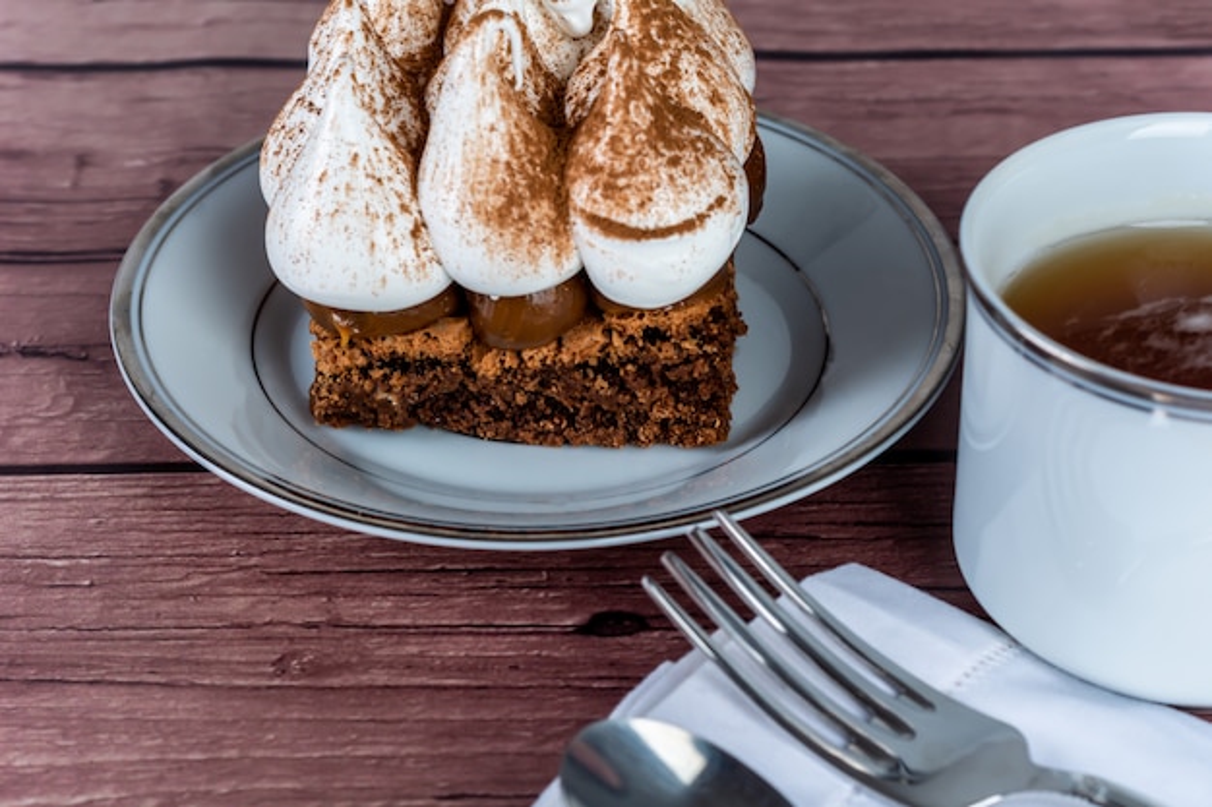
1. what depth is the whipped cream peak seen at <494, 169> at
0.407 m.
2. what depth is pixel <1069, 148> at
0.375 m.
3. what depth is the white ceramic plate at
0.420 m.
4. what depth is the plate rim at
0.379 m.
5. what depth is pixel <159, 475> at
0.423 m.
